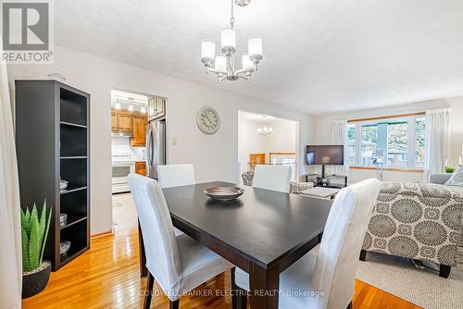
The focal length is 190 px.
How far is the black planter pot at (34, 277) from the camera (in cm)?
149.9
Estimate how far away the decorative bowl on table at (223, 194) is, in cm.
159.9
